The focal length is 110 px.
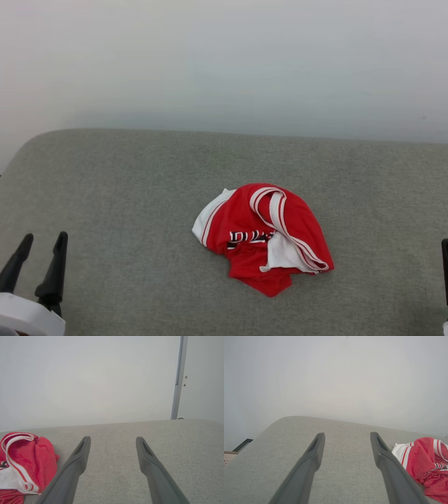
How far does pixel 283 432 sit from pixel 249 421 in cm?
49.9

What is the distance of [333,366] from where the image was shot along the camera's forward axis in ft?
1.79

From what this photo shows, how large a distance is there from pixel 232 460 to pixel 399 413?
2.376 feet

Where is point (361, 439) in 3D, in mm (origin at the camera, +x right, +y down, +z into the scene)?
(90, 69, 398)

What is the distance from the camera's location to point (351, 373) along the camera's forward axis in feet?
1.81

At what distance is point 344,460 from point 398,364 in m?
0.50

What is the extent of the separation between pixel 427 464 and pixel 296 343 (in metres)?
0.64

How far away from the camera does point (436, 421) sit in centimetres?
63.4

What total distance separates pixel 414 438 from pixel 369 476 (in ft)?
0.94

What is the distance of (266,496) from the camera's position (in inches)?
9.38

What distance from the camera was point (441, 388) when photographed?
540 millimetres

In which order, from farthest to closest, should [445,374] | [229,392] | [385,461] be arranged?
1. [229,392]
2. [445,374]
3. [385,461]

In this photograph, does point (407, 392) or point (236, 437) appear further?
point (236, 437)

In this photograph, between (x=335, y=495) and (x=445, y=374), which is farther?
(x=445, y=374)

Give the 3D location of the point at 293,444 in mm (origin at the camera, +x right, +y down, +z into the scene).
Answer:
(-127, 75, 363)

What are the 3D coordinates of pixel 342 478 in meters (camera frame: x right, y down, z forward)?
(0.015, 0.136, 0.272)

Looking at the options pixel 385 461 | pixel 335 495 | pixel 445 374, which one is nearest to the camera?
pixel 385 461

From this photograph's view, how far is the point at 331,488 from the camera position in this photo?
251 millimetres

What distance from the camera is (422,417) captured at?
2.068 feet

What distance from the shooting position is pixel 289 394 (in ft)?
2.12

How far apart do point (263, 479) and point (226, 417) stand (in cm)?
61.0

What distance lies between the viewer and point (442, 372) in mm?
500
